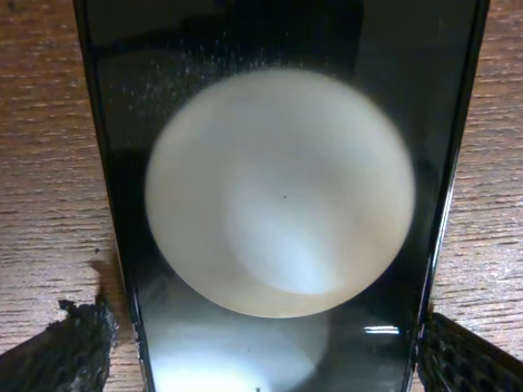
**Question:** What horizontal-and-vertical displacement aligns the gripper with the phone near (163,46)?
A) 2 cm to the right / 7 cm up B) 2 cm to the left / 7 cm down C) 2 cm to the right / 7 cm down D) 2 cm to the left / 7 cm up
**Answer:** D

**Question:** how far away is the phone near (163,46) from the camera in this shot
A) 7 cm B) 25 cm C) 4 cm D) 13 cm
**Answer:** A

